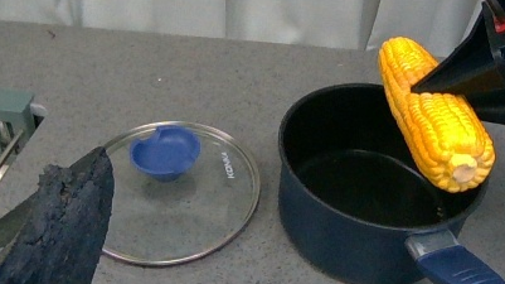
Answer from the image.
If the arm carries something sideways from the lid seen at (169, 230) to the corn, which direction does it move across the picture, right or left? right
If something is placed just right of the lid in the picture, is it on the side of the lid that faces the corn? yes
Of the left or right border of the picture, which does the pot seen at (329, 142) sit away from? left
